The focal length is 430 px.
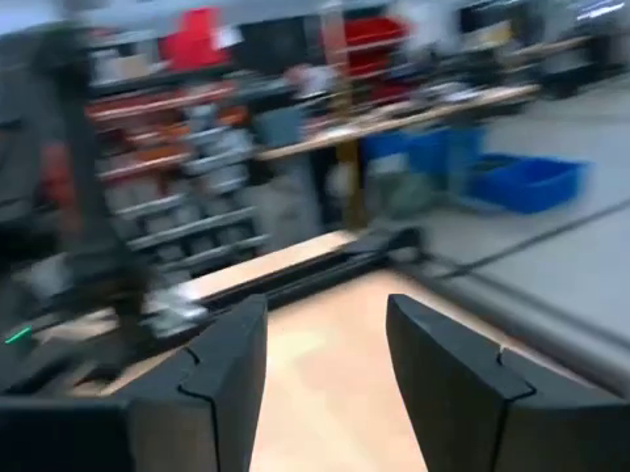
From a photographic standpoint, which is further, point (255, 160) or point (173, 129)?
point (255, 160)

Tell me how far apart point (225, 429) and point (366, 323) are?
48.0 cm

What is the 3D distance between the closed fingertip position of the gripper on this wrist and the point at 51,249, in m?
0.337

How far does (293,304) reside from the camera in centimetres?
59.4

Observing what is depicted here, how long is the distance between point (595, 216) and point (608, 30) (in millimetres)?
3551

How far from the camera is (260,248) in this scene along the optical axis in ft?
7.593

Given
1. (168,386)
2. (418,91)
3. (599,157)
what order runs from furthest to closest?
(599,157)
(418,91)
(168,386)

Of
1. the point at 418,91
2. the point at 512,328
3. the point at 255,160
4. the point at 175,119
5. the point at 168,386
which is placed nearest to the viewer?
the point at 168,386

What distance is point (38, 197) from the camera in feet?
1.104

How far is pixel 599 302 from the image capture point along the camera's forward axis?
73.61 inches

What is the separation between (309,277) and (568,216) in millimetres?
2589

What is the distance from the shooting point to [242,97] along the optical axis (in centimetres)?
210.0

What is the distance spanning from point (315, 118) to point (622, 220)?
6.067 ft

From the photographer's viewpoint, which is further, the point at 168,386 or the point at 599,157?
the point at 599,157

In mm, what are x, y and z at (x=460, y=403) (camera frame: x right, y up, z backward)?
(24, -28, -72)

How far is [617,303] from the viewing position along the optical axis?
184.3 centimetres

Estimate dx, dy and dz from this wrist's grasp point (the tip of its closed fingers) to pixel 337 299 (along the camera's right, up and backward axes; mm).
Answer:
(28, -69, -483)

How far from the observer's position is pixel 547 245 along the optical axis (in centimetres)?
238.3

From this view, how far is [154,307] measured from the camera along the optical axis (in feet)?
1.833

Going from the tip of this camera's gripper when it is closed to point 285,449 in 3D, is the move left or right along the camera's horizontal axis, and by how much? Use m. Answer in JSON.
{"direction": "left", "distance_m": 0.029}

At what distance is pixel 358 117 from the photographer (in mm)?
2618

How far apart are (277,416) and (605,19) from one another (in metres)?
6.125

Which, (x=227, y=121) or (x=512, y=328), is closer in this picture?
(x=512, y=328)

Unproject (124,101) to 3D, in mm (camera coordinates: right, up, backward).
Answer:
(-874, 615, -1877)

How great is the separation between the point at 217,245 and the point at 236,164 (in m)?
0.439

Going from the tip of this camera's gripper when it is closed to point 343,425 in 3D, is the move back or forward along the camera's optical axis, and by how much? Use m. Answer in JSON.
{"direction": "forward", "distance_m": 0.278}

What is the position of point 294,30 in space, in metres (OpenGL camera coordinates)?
(-0.219, 2.137, -4.405)
